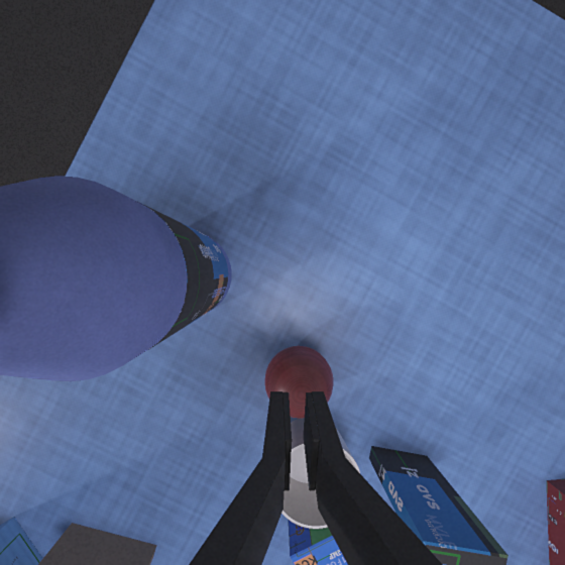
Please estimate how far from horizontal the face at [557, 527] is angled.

90°.

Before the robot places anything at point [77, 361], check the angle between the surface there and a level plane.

65°.

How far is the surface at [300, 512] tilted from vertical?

4°.

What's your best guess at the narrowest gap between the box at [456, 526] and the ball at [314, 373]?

56 mm.

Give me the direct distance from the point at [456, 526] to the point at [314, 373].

101 mm.

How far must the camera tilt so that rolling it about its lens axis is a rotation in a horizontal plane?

3°.

